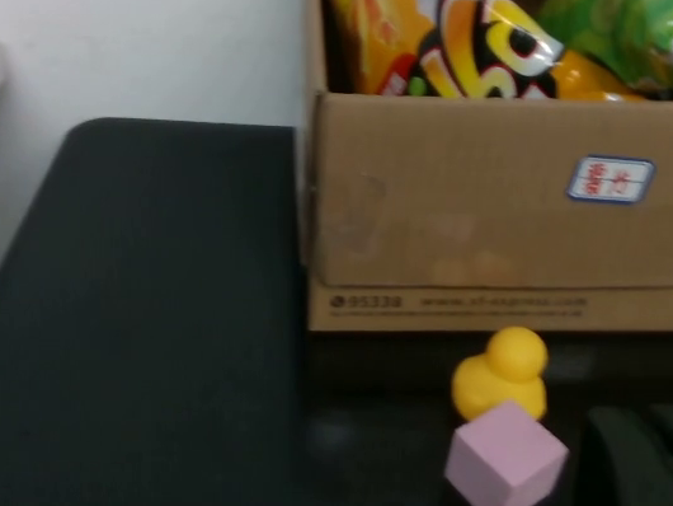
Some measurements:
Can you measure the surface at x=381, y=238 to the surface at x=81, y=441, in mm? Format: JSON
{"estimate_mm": 180}

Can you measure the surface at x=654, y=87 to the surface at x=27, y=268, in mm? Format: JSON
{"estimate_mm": 375}

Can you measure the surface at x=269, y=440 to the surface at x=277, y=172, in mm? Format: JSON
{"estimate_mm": 252}

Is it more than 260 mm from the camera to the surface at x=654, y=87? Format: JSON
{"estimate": true}

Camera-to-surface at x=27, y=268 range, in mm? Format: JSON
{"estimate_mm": 479}

